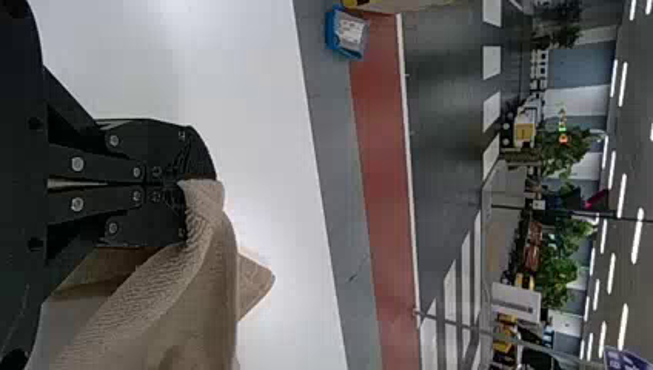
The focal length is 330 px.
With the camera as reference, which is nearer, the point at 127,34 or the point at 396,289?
the point at 127,34

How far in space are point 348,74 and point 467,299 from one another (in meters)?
4.930

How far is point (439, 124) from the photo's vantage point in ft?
12.571

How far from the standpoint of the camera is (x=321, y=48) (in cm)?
186.6

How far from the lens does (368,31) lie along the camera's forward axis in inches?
91.41

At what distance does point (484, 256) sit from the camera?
21.697 ft

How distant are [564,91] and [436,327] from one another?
1251.7 cm

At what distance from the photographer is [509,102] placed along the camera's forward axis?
8.698 m

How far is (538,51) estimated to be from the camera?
1234.0 cm

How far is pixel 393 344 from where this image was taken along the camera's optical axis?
303.5 centimetres

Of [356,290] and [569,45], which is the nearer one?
[356,290]

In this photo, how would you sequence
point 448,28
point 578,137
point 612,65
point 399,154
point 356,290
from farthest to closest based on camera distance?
point 612,65 > point 578,137 > point 448,28 > point 399,154 > point 356,290

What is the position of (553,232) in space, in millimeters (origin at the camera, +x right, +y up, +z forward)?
(7417, -1584, 10805)

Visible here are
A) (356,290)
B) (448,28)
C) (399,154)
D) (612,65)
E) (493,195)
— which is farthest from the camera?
(612,65)

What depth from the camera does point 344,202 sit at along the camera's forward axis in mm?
2153

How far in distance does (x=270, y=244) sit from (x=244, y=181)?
10.3 centimetres

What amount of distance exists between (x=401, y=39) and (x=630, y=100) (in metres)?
9.185

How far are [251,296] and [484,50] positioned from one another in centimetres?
655.8

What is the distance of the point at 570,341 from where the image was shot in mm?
11538

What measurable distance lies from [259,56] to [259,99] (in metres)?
0.056

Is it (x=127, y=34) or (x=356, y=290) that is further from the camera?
(x=356, y=290)

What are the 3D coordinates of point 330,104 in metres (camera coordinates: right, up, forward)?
(0.022, 0.469, 1.972)

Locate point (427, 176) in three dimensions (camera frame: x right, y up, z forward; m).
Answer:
(1.072, 0.075, 3.553)
